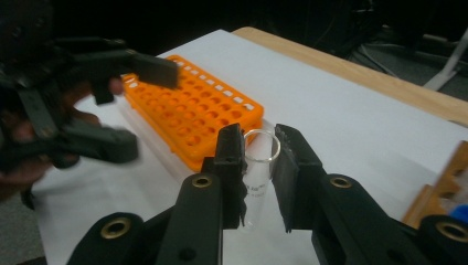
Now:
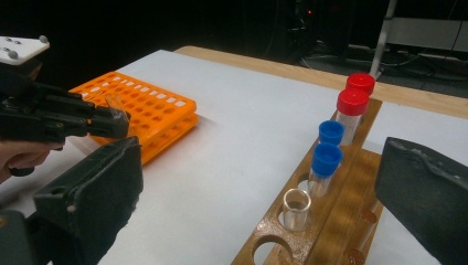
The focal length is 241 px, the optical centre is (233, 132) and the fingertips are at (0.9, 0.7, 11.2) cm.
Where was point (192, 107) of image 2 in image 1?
[260, 113]
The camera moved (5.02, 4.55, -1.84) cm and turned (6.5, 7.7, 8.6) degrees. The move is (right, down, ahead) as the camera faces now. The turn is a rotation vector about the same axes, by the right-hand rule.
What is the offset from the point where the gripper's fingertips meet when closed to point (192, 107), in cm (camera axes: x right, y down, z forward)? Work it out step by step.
In image 1: (260, 113)
Lens distortion: small
Corrected for the turn = (260, 113) rotated by (-6.5, -7.7, -8.6) degrees = (226, 139)
Parallax in x = 226 − 192 = 34 px
Pixels from centre = 226 − 233 = -7 px
Depth = (focal length × move right − pixels from centre × move ahead) / parallax = (241 × 5.02 − (-7) × (-1.84)) / 34 = (1209.82 − 12.88) / 34 = 1196.94 / 34 = 35.2 cm
Right of the camera = (x − centre x) × depth / focal length = (192 − 233) × 35.2 / 241 = -6.0 cm
Down from the camera = (y − centre y) × depth / focal length = (107 − 132) × 35.2 / 241 = -3.7 cm
Offset = (right, down, depth) − fingertips = (-6.0, -3.7, 35.2) − (0.9, 0.7, 11.2) = (-6.9, -4.4, 24.0) cm
Would closing now pinch that exact spot? no
